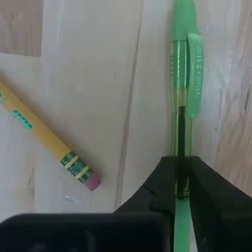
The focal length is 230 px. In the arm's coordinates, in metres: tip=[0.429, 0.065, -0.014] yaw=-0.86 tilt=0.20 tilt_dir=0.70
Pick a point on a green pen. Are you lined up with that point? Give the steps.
Green pen: at (181, 105)
Going straight down, the gripper lands at: (178, 166)
Offset right in the image ≈ 0.001 m
Offset up in the image ≈ 0.030 m
Image right, in the arm's axes = (cos(yaw), sin(yaw)) = (cos(-0.86), sin(-0.86)) = (0.652, -0.758)
Image up, in the arm's axes = (-sin(yaw), cos(yaw)) = (0.758, 0.652)
Move = offset right × image right + offset up × image up = 0.001 × (0.652, -0.758) + 0.030 × (0.758, 0.652) = (0.023, 0.019) m
New position = tip + move = (0.429, 0.065) + (0.023, 0.019) = (0.452, 0.084) m
Length of the move = √(0.023² + 0.019²) = 0.030 m
Lined up (within 0.02 m)? 0.030 ≥ 0.02, so no
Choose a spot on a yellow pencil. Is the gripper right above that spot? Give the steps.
Yellow pencil: at (9, 108)
Going straight down, the gripper lands at: (178, 166)
Offset right in the image ≈ -0.074 m
Offset up in the image ≈ 0.028 m
Image right, in the arm's axes = (cos(yaw), sin(yaw)) = (cos(-0.86), sin(-0.86)) = (0.652, -0.758)
Image up, in the arm's axes = (-sin(yaw), cos(yaw)) = (0.758, 0.652)
Move = offset right × image right + offset up × image up = -0.074 × (0.652, -0.758) + 0.028 × (0.758, 0.652) = (-0.027, 0.074) m
New position = tip + move = (0.429, 0.065) + (-0.027, 0.074) = (0.402, 0.139) m
Length of the move = √((-0.027)² + 0.074²) = 0.079 m
Lined up (within 0.02 m)? 0.079 ≥ 0.02, so no
